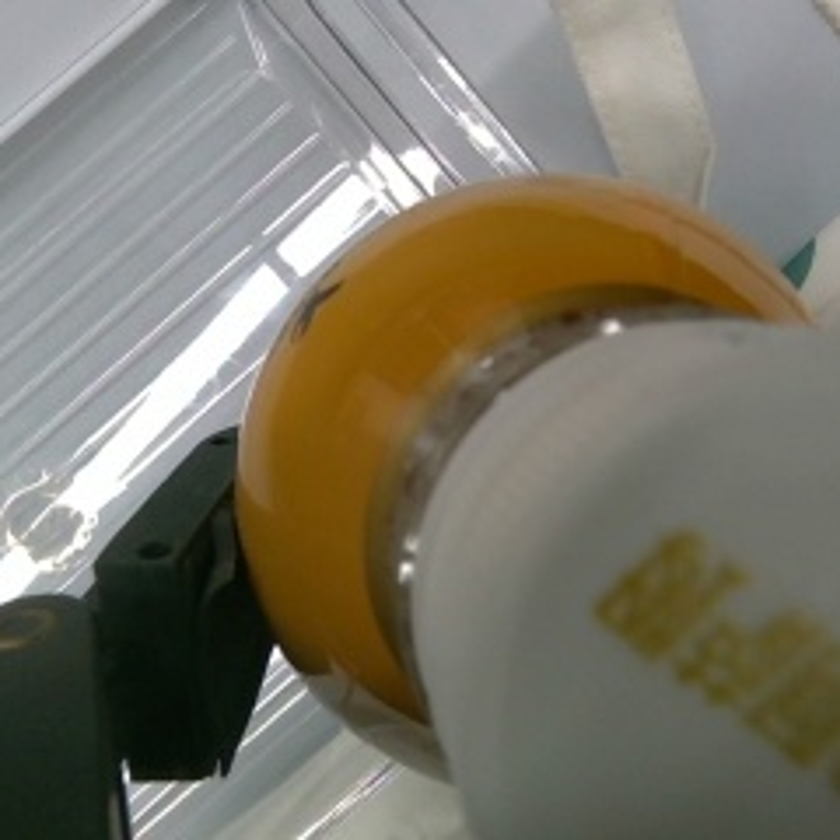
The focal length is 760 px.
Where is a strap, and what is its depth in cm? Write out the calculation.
Position in the image: (635, 61)
Endpoints: (595, 113), (696, 74)
Apparent size = sqrt((696 - 595)**2 + (113 - 74)**2) = 108 px
Actual size ~ 2.3 cm
Depth = focal length * actual size / apparent size = 760 * 2.3 / 108 = 16.2 cm
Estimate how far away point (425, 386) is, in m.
0.079
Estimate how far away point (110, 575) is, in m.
0.081
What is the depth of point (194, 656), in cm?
8.1
